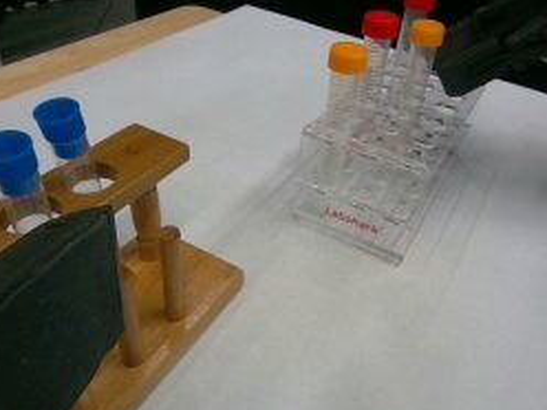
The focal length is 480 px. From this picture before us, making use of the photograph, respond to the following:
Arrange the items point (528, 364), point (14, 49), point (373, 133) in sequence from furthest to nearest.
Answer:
1. point (14, 49)
2. point (373, 133)
3. point (528, 364)

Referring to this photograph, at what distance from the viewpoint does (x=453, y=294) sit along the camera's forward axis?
0.930 feet

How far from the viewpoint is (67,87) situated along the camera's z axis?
449 mm

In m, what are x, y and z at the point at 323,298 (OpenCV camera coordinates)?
(0.029, 0.054, 0.277)

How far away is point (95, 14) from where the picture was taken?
227.4 cm

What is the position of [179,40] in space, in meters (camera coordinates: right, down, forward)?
(-0.104, -0.185, 0.548)

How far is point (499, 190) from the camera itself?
36.9 centimetres

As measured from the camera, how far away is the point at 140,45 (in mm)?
582

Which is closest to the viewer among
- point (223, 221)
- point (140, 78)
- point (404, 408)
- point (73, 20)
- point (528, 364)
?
point (404, 408)

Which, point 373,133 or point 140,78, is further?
point 140,78

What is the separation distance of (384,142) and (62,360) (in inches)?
9.56

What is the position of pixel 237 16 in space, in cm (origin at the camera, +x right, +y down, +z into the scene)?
(-4.6, -24.3, 62.4)

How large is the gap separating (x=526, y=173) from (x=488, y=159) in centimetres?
3.2

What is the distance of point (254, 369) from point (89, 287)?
175 millimetres

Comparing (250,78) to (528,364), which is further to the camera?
(250,78)

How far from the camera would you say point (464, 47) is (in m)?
0.32

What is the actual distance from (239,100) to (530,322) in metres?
0.31

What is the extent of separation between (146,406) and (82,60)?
43.1 cm

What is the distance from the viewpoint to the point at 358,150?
0.27m

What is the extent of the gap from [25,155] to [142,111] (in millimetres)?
272

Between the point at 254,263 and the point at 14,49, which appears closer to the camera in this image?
the point at 254,263

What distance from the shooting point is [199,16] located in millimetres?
672

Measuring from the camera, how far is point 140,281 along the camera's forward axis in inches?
10.23
